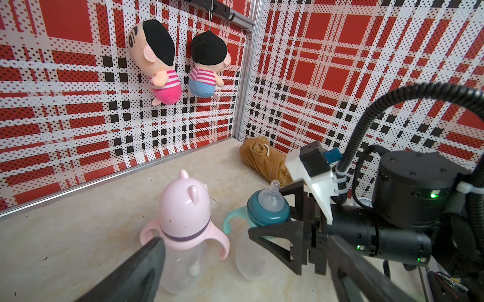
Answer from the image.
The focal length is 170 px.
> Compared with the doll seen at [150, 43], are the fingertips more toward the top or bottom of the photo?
Bottom.
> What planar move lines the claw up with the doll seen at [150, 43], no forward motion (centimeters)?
19.7 to the left, then 11.3 up
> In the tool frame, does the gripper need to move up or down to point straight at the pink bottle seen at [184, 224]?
down
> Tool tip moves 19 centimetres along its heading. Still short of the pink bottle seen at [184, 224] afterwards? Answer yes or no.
No.
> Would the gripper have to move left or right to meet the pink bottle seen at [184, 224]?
left
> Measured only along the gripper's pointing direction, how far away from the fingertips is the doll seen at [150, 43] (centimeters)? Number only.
35.0
